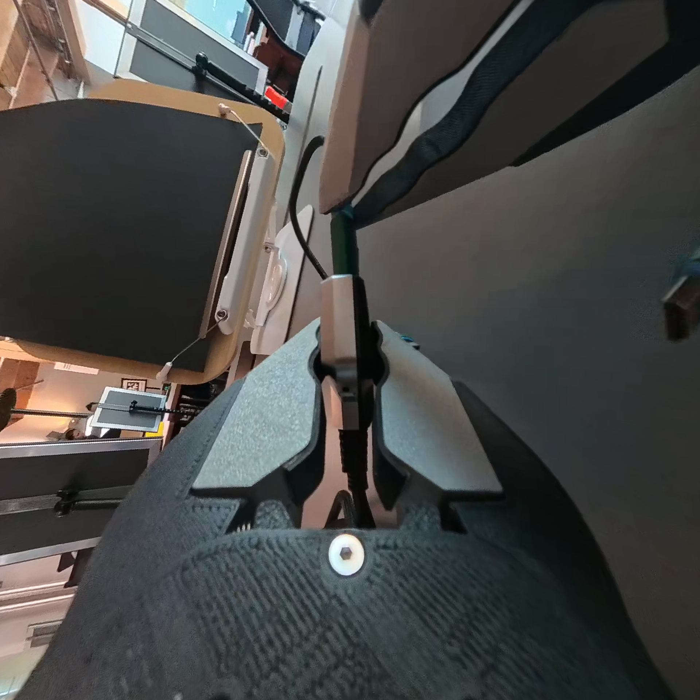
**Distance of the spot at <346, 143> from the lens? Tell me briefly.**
In this image, the depth of the spot at <346, 143> is roughly 9.4 centimetres.

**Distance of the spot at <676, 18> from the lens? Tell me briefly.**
In this image, the depth of the spot at <676, 18> is roughly 6.9 centimetres.

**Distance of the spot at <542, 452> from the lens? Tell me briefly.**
In this image, the depth of the spot at <542, 452> is roughly 12.2 centimetres.

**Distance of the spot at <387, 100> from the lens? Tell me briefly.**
In this image, the depth of the spot at <387, 100> is roughly 8.2 centimetres.

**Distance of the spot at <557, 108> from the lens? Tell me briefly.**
In this image, the depth of the spot at <557, 108> is roughly 8.5 centimetres.

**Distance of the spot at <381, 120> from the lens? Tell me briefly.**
In this image, the depth of the spot at <381, 120> is roughly 8.6 centimetres.

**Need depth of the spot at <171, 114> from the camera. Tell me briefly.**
In this image, the depth of the spot at <171, 114> is roughly 33.3 centimetres.

